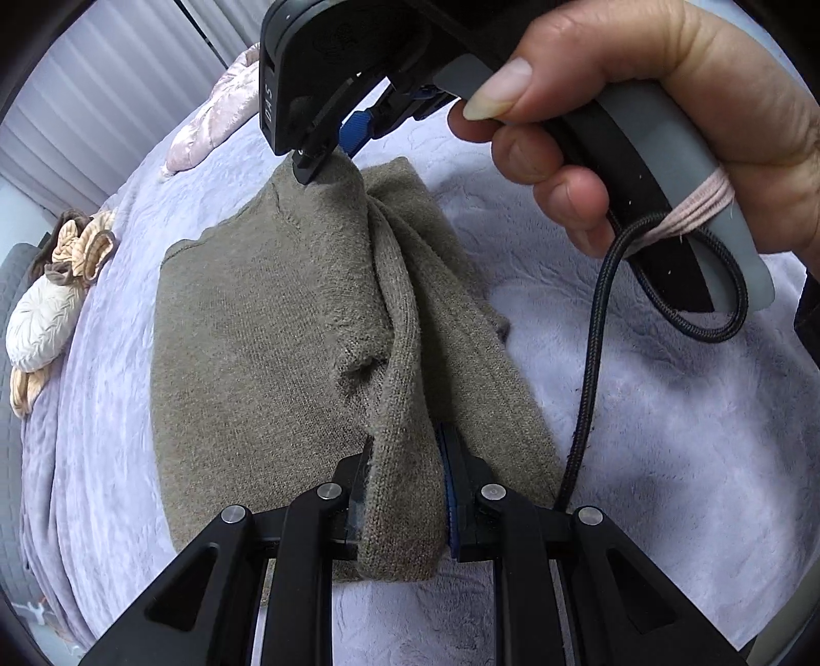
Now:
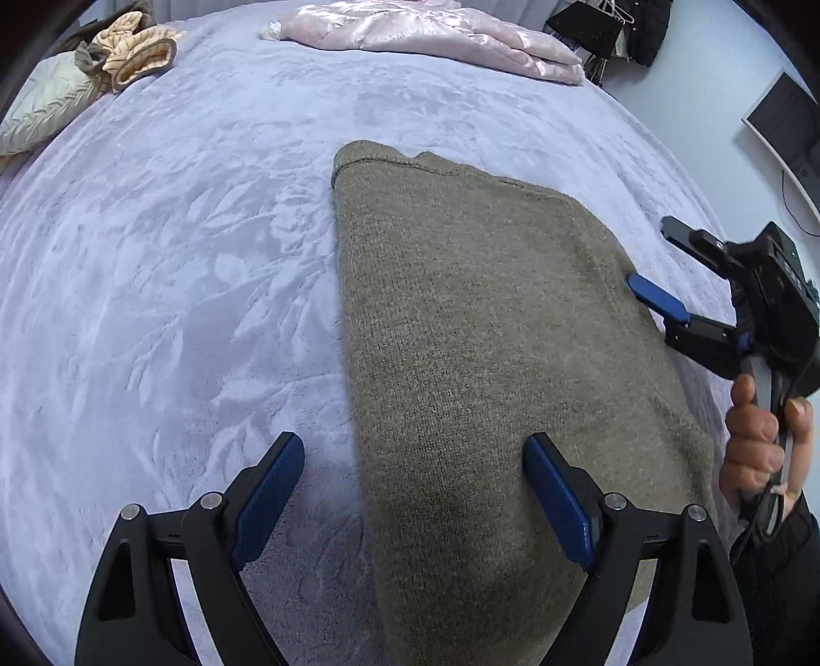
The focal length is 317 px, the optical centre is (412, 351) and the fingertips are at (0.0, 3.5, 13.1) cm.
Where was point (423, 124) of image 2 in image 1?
[232, 191]
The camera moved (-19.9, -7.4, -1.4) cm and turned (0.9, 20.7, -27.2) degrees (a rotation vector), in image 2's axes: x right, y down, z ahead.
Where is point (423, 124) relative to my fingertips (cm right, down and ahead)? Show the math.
Match in image 1: (232, 191)
Lens distortion: too large to triangulate
Depth ≈ 23.0 cm
Right of the camera ≈ 0.9 cm
Down from the camera ≈ -20.2 cm
From the fingertips = (right, down, depth) - fingertips = (0.9, -20.2, 23.0) - (0.0, 3.5, 13.1) = (0.9, -23.7, 9.9) cm
Between the fingers? no
